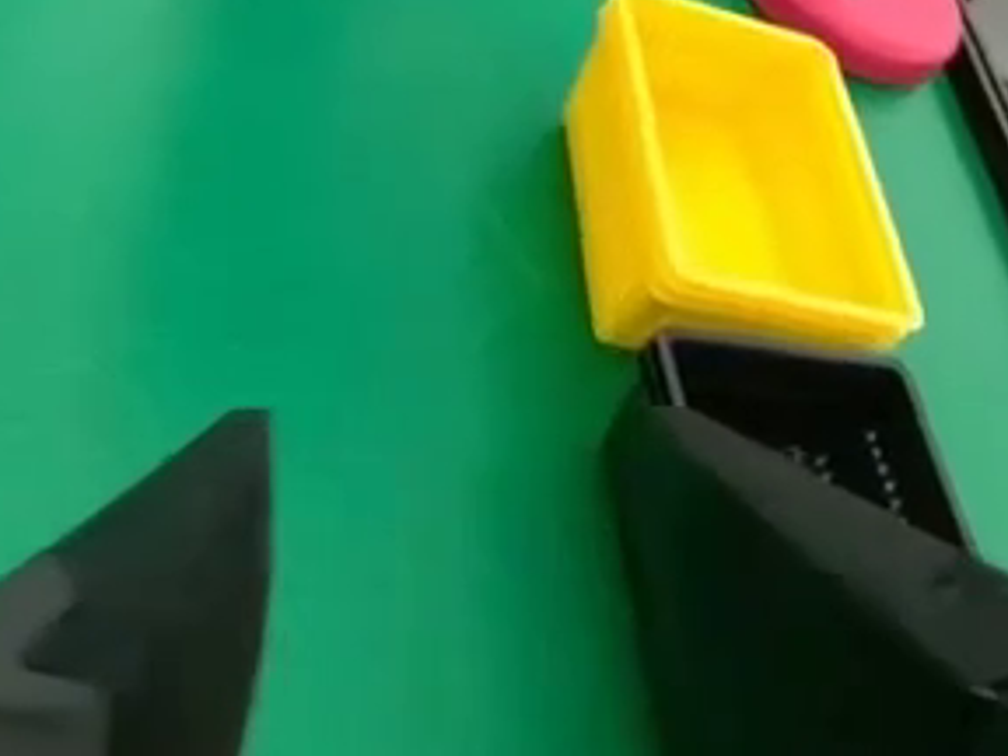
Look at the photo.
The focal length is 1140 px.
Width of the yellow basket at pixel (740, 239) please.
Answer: 0.118 m.
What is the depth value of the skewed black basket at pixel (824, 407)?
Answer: 0.424 m.
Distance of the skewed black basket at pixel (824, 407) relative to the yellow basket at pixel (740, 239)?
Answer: 0.093 m.
